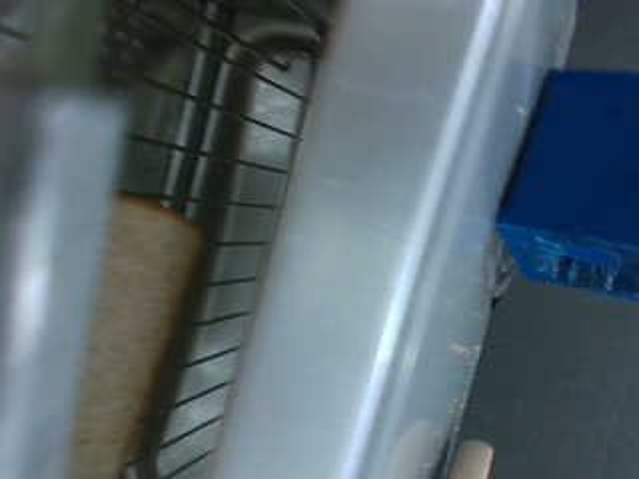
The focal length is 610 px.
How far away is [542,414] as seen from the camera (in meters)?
0.395

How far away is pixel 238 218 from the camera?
0.333 m

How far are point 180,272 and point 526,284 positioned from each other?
0.264 m

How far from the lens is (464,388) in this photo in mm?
224

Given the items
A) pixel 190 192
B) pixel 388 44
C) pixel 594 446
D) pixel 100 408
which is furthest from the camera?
pixel 594 446

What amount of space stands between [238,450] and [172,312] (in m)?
0.126

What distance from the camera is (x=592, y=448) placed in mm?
382

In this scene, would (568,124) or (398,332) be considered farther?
(568,124)

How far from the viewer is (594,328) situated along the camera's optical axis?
38.7 cm

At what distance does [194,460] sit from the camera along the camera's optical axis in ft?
1.034

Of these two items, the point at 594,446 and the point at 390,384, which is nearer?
the point at 390,384

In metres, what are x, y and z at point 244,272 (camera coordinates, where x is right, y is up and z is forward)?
(-0.046, -0.019, 0.331)

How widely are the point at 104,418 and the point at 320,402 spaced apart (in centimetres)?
12.7

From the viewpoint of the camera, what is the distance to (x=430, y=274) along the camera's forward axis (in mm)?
104

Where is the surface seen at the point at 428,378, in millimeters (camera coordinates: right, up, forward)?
(21, -30, 131)

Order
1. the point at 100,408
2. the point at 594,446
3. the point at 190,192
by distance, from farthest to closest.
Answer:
the point at 594,446
the point at 190,192
the point at 100,408

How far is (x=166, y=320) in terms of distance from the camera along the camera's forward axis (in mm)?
214

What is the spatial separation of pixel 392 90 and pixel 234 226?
0.810 feet

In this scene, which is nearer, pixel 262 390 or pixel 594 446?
pixel 262 390

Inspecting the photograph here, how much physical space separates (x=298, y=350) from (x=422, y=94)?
4.4 centimetres

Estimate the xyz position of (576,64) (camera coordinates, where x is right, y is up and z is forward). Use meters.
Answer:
(0.156, 0.109, 0.389)

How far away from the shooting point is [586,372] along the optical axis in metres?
0.386

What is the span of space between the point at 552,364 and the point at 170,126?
0.904 feet
